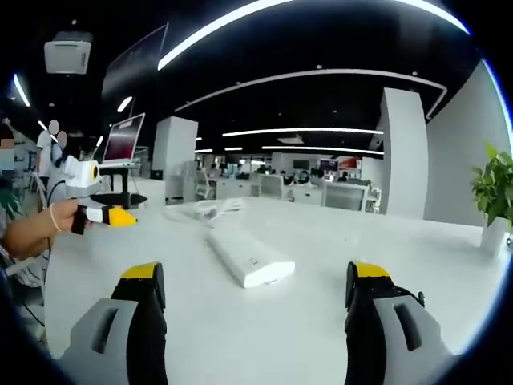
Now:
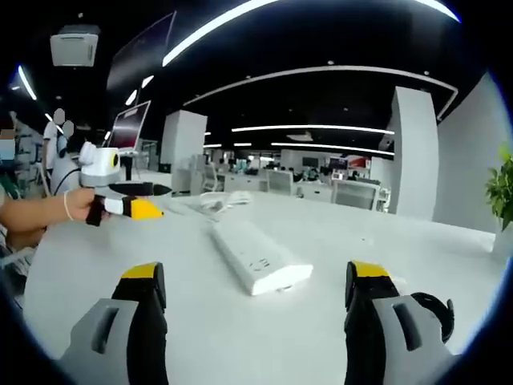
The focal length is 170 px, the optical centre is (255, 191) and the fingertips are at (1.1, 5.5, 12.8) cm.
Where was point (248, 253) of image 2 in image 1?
[241, 254]
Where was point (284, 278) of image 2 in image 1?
[272, 274]
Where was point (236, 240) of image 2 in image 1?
[230, 243]
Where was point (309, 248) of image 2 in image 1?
[299, 250]
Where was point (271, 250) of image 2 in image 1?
[261, 251]
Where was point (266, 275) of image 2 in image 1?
[254, 271]
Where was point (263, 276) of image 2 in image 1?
[252, 271]
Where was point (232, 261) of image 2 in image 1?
[227, 261]
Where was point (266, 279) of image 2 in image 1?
[255, 274]
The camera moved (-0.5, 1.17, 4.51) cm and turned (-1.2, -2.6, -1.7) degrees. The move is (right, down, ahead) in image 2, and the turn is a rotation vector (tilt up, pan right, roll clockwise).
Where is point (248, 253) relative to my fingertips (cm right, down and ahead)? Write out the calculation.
In image 1: (241, 254)
Lens distortion: small
With the camera's turn undone = (241, 254) rotated by (1.2, 2.6, 1.7) degrees = (247, 249)
Disparity in y = 249 - 253 = -4 px, too small to triangulate
Depth by eye ~ 23.9 cm
Right of the camera ~ -1.0 cm
Down from the camera ~ 9.1 cm
From the fingertips = (right, down, depth) - fingertips = (-1.0, 9.1, 23.9) - (1.1, 5.5, 12.8) = (-2.1, 3.6, 11.1) cm
Would the fingertips close on that exact spot? no
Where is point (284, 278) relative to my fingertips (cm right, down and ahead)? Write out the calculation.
In image 1: (272, 274)
Lens distortion: small
With the camera's turn undone = (272, 274) rotated by (1.2, 2.6, 1.7) degrees = (277, 271)
Disparity in x = 277 - 284 = -7 px, too small to triangulate
Depth by eye ~ 19.2 cm
Right of the camera ~ 3.7 cm
Down from the camera ~ 11.0 cm
From the fingertips = (right, down, depth) - fingertips = (3.7, 11.0, 19.2) - (1.1, 5.5, 12.8) = (2.6, 5.5, 6.4) cm
Would the fingertips close on that exact spot? no
